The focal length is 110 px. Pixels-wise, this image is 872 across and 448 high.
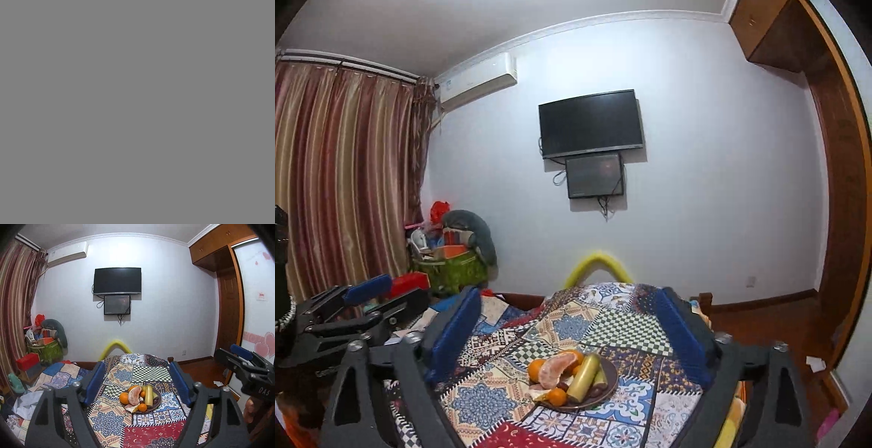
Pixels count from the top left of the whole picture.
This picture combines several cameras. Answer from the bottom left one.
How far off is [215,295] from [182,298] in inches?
38.71

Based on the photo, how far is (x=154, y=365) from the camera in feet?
2.674

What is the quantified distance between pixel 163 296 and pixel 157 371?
1309mm

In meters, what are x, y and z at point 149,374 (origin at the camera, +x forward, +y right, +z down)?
(0.702, 0.078, 0.273)

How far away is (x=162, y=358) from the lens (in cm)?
186.2

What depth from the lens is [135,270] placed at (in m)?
1.413

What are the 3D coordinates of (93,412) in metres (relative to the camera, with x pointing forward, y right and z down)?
(0.317, -0.178, 0.310)

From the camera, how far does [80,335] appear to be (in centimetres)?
155.3

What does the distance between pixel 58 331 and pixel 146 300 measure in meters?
1.508

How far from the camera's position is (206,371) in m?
1.619

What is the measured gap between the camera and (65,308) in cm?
142.2

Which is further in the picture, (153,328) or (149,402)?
(153,328)

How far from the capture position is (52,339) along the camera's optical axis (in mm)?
1279

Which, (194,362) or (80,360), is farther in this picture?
(194,362)

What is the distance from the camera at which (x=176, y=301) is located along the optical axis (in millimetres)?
1673

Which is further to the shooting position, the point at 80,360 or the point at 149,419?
the point at 80,360

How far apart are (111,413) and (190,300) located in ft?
6.529
